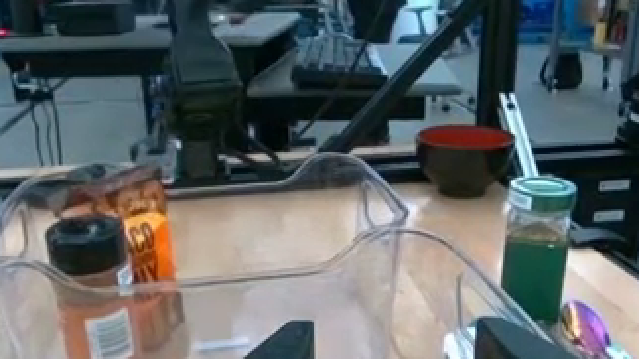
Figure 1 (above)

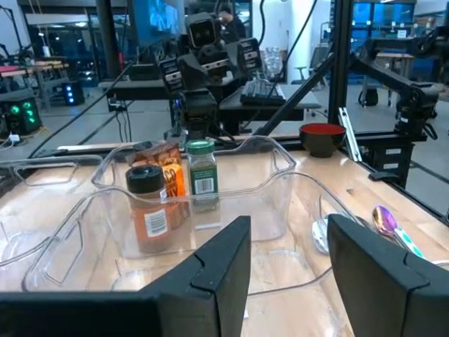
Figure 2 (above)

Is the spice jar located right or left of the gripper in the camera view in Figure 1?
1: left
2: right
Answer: 1
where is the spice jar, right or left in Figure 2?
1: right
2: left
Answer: 2
